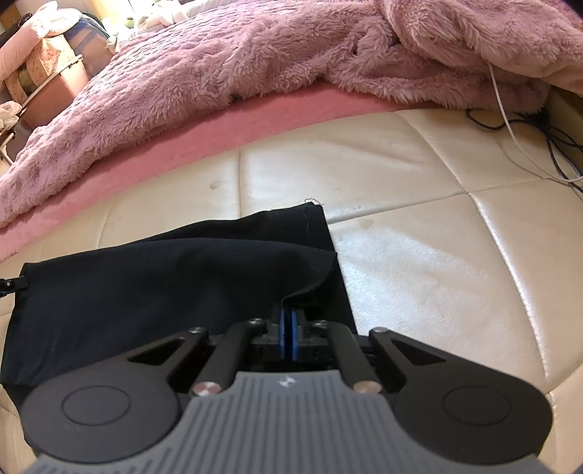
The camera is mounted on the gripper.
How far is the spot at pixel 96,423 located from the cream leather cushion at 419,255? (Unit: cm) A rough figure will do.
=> roughly 19 cm
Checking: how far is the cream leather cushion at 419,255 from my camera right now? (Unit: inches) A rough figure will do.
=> roughly 7 in
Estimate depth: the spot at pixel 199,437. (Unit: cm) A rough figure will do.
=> roughly 4 cm
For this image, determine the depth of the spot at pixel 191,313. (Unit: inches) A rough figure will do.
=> roughly 6 in
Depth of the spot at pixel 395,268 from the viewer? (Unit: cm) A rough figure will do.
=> roughly 18 cm
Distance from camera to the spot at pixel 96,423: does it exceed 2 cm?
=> yes
